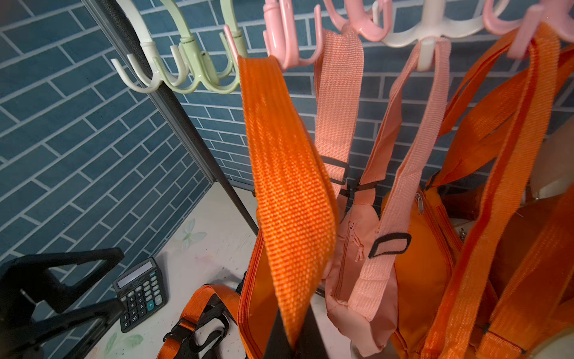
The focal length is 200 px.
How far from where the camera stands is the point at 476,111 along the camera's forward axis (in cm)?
19.3

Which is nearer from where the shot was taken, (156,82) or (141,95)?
(156,82)

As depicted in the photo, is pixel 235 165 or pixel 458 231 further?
pixel 235 165

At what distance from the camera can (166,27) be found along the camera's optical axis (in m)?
0.437

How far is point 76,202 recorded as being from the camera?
0.498m

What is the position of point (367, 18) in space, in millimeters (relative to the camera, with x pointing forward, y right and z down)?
(156, 60, -121)

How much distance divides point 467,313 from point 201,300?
499mm

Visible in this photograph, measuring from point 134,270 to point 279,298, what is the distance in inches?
27.76

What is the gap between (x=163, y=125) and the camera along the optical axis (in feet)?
2.131

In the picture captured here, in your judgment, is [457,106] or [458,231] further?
[458,231]

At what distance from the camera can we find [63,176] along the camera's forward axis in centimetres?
46.9

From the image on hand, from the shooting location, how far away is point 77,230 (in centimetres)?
51.1

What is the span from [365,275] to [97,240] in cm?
69.2

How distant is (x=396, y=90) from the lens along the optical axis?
0.183 metres

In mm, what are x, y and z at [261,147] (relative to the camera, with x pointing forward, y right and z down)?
(84, -12, -15)

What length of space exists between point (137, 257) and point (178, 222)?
0.520ft

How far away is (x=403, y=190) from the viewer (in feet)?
0.611
